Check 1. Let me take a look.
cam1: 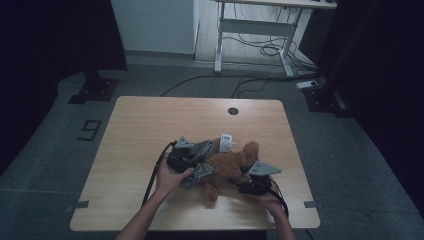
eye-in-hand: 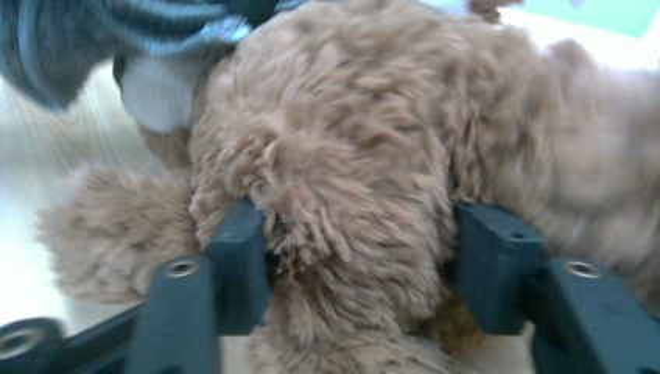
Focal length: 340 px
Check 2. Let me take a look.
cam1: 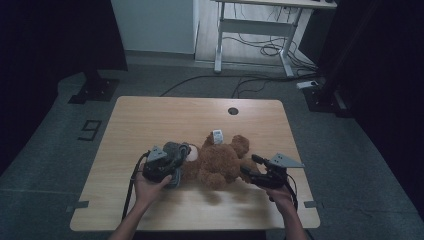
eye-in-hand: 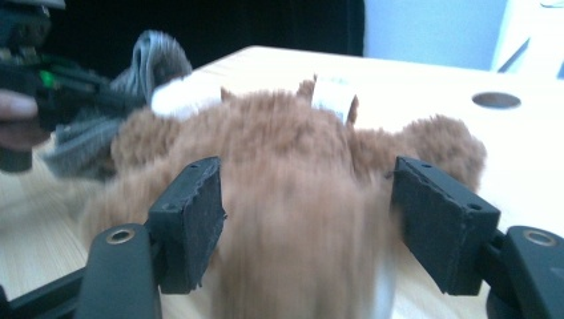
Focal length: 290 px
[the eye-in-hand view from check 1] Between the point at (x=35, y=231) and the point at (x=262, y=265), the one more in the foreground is the point at (x=262, y=265).
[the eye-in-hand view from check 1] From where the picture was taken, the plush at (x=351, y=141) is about 8.5 centimeters away.
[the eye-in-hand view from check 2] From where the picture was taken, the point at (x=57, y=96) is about 24.7 centimeters away.
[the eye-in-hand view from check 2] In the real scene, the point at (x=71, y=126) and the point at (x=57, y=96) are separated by 2.9 centimeters, point to point.
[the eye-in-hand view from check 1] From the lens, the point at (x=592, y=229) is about 8.1 centimeters away.
